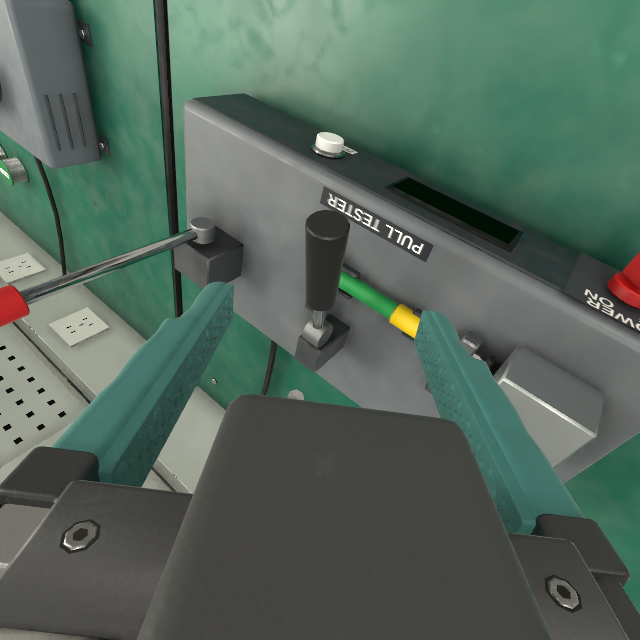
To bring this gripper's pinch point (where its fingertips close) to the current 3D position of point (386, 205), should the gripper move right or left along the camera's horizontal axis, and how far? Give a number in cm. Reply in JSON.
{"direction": "right", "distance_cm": 4.3}

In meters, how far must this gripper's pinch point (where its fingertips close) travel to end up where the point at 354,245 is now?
0.14

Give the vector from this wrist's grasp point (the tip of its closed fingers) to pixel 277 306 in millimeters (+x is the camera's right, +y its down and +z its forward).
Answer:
(-45, -11, 218)

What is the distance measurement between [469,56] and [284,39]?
0.17 metres

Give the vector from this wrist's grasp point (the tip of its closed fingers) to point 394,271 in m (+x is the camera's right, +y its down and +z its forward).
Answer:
(0.052, -0.033, 0.115)

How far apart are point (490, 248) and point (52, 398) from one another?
0.84 m

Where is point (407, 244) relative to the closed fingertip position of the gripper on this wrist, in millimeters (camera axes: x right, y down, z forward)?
(58, -50, 97)

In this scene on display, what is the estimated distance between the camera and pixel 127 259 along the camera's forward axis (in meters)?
0.30

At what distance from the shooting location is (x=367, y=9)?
28.7cm

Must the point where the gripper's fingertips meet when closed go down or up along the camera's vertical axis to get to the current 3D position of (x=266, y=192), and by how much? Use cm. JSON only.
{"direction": "up", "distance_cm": 10.5}

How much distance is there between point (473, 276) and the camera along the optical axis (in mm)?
248

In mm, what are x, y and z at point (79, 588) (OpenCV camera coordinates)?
(-29, 33, 47)

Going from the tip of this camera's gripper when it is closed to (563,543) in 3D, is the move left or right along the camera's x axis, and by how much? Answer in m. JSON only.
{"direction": "right", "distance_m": 0.036}

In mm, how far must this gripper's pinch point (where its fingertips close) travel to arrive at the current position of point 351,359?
193

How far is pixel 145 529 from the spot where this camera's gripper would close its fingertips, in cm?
12.2

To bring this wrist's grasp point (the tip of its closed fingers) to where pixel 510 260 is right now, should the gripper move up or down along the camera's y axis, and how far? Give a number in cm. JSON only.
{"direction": "up", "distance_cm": 3.4}

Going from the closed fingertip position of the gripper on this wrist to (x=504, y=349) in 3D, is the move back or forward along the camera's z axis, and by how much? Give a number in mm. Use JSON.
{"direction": "forward", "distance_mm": 90}

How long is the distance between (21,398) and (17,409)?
25mm

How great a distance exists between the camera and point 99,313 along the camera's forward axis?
2.902 feet

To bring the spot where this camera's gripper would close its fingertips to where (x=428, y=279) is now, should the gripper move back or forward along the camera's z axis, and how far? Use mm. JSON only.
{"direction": "forward", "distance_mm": 101}
